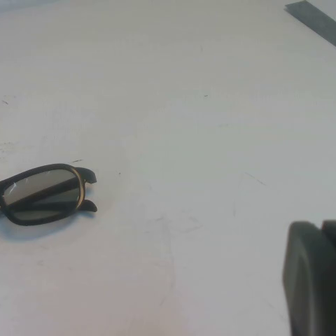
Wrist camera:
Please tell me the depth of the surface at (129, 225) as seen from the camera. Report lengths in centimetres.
32.8 centimetres

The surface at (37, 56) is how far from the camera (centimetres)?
57.0 centimetres

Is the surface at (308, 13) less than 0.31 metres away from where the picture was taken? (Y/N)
N

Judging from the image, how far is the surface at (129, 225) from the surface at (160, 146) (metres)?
0.097 metres

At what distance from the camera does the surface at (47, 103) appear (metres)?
0.479 metres

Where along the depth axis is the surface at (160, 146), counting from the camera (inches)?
15.6 inches

